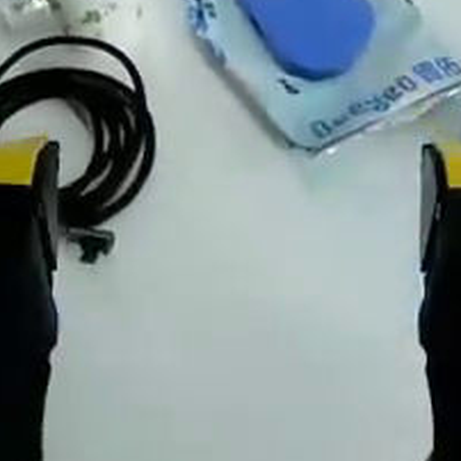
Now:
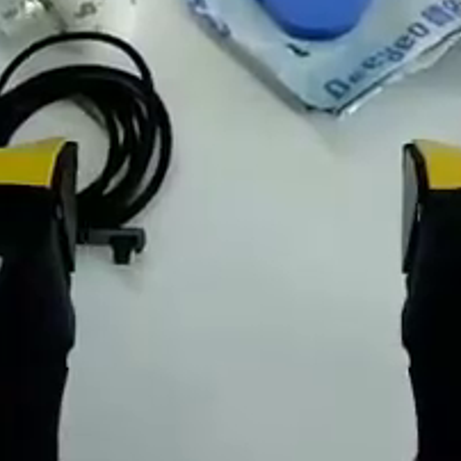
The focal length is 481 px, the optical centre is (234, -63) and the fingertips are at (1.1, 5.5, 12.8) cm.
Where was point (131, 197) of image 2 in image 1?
[107, 200]
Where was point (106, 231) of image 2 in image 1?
[78, 230]
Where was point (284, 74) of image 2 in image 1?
[272, 107]
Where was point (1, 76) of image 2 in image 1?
out of view
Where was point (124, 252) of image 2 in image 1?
[92, 252]
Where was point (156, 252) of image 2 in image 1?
[129, 256]
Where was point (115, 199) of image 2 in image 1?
[91, 201]
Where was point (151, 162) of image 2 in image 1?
[132, 170]
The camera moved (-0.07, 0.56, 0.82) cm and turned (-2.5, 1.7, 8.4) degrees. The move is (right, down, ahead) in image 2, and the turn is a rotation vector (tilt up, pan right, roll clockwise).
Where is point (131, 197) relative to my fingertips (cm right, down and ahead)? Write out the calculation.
Same point in image 1: (107, 200)
Lens distortion: too large to triangulate
Estimated depth ≈ 17.5 cm
Right of the camera ≈ -4.3 cm
Down from the camera ≈ 10.8 cm
Offset = (right, down, depth) − fingertips = (-4.3, 10.8, 17.5) − (1.1, 5.5, 12.8) = (-5.4, 5.3, 4.7) cm
Would closing now pinch that exact spot? no
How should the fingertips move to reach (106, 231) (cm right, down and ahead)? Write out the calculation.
Same point in image 1: (78, 230)
Lens distortion: too large to triangulate
Estimated depth ≈ 15.8 cm
Right of the camera ≈ -5.0 cm
Down from the camera ≈ 11.5 cm
Offset = (right, down, depth) − fingertips = (-5.0, 11.5, 15.8) − (1.1, 5.5, 12.8) = (-6.1, 6.0, 3.0) cm
Would closing now pinch that exact spot? no
